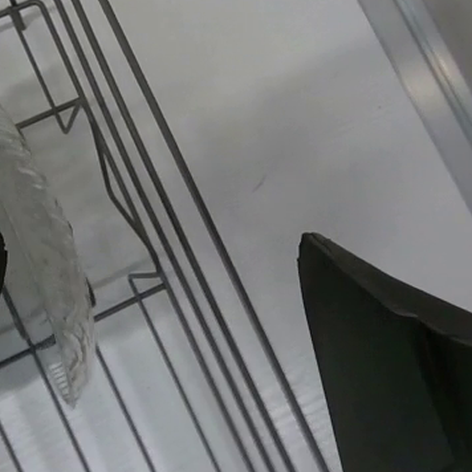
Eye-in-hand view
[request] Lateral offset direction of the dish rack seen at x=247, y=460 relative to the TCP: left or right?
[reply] Right.
